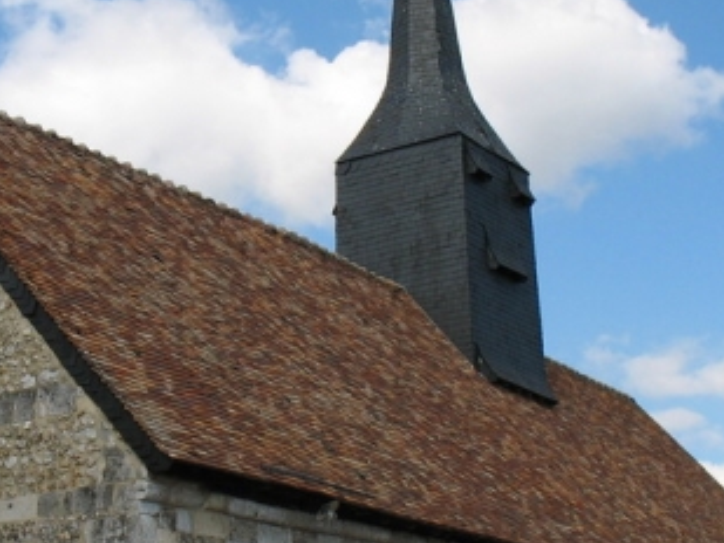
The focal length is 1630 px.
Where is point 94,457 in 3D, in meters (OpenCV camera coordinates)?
(-2.35, 1.64, 14.20)

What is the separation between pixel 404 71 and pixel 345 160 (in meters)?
1.77

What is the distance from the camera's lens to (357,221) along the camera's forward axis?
2647 cm

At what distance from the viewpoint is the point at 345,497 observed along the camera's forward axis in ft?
52.0

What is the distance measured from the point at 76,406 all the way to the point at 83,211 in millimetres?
3972

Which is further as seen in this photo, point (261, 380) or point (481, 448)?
point (481, 448)

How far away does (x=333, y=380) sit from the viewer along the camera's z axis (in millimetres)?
19018

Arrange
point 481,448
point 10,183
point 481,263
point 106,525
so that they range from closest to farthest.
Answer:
point 106,525 → point 10,183 → point 481,448 → point 481,263

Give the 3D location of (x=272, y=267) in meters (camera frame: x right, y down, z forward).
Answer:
(-1.17, -0.05, 21.41)

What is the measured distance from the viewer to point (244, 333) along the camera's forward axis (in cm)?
1821

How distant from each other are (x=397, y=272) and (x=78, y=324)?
439 inches

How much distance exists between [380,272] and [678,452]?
9.12 m

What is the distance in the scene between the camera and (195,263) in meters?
19.2

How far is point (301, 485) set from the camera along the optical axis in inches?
599

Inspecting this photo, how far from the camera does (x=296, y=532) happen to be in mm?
15669

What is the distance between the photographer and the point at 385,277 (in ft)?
83.7

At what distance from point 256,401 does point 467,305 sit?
870 cm

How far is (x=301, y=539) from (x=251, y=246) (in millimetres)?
6586

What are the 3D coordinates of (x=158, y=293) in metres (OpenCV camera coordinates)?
(-2.17, 0.24, 17.28)

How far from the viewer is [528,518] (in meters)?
20.0

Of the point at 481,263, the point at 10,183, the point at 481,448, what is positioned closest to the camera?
the point at 10,183

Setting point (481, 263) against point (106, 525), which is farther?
point (481, 263)

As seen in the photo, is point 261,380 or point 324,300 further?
point 324,300
